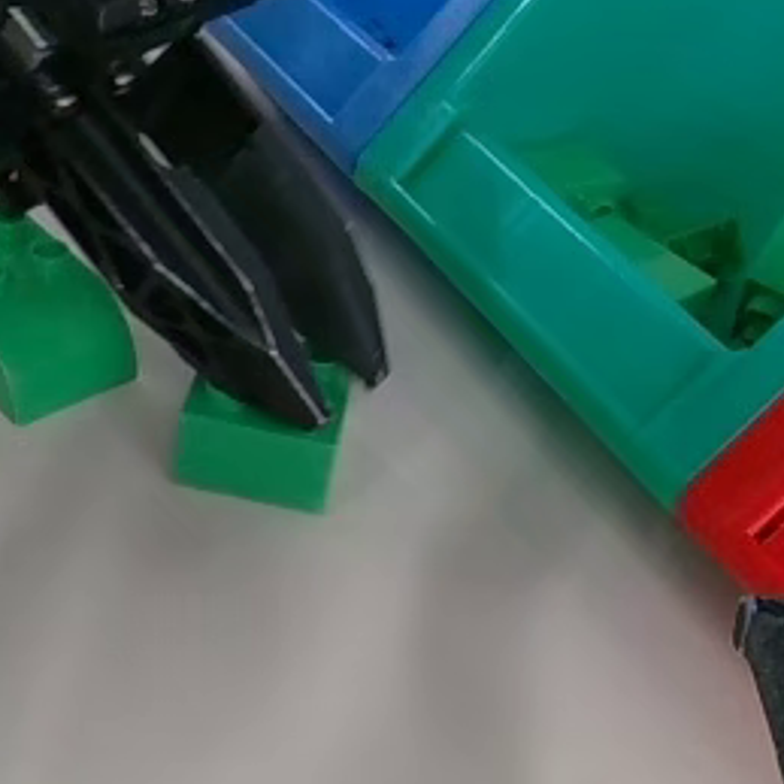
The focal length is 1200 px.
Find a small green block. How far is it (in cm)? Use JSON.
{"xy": [234, 452], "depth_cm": 23.9}
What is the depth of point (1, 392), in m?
0.25
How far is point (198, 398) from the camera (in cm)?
23.8
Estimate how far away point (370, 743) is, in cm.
20.8
